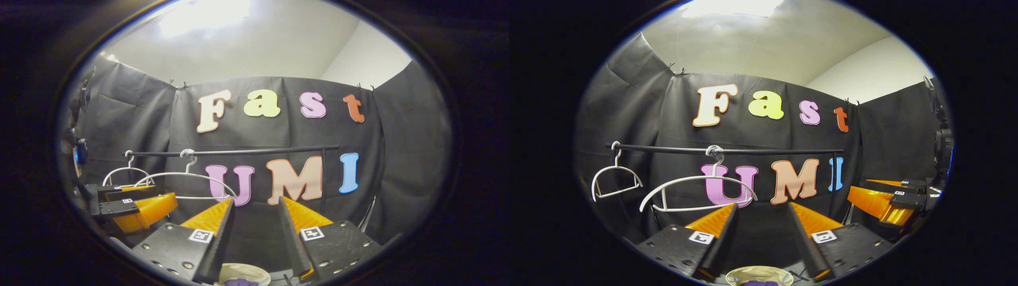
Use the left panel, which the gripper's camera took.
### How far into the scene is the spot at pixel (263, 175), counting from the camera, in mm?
695mm

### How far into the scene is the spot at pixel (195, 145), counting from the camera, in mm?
785mm

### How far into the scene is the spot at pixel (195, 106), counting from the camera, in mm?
858mm

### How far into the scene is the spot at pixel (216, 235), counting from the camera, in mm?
70mm

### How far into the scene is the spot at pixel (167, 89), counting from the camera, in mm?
799mm

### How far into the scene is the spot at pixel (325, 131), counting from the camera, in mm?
715mm

